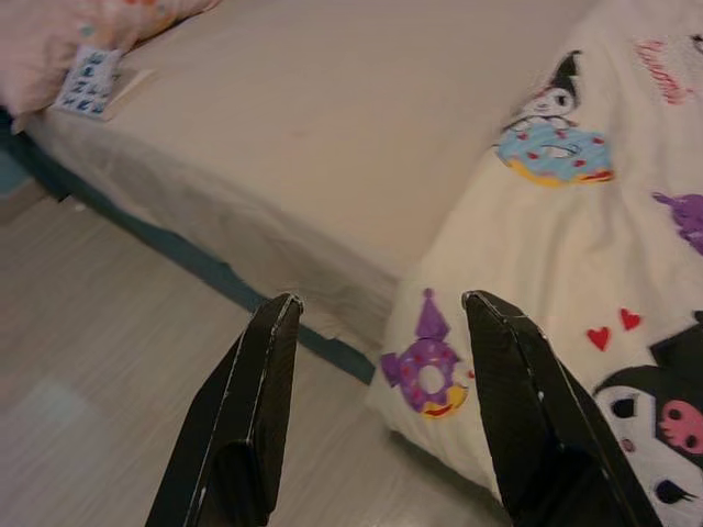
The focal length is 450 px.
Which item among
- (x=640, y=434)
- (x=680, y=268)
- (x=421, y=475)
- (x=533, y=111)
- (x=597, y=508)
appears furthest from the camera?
(x=421, y=475)

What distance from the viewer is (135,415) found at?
944mm

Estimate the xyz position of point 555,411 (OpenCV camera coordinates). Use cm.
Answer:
(3.2, 2.3, 7.2)

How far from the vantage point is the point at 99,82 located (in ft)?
2.876

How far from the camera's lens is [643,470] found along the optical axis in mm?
389

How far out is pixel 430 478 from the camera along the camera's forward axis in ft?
2.701

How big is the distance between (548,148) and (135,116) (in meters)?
0.713

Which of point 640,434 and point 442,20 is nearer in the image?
point 640,434

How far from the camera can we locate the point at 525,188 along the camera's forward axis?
0.535 m

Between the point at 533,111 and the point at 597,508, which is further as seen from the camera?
the point at 533,111

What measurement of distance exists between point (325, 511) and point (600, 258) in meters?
0.638

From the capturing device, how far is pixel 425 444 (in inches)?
19.72

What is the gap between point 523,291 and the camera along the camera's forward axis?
1.531 ft

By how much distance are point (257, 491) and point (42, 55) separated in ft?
3.784

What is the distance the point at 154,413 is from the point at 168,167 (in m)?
0.514

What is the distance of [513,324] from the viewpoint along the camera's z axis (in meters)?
0.090

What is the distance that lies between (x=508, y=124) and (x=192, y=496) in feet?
2.149

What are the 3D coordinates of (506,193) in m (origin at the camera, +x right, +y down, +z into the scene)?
(0.178, -0.086, 0.532)

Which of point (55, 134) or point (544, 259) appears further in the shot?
point (55, 134)

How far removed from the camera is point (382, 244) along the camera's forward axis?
583mm

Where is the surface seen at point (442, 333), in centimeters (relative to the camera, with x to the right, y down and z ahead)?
(9.1, 7.0, 47.6)

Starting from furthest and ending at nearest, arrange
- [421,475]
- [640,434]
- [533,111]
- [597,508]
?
[421,475] > [533,111] > [640,434] > [597,508]

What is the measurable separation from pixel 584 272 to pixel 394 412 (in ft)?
0.839
